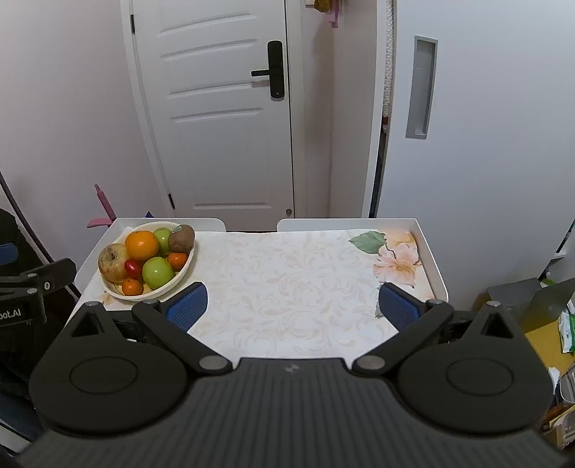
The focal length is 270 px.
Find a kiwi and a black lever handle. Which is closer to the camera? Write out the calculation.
Kiwi: pixel (182, 236), depth: about 42.7 cm
Black lever handle: pixel (274, 72), depth: about 107.8 cm
Depths: 42.7 < 107.8
Answer: kiwi
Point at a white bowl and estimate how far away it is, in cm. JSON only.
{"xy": [106, 285], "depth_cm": 38.0}
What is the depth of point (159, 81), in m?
1.11
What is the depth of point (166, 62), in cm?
105.2
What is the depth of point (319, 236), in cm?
51.1
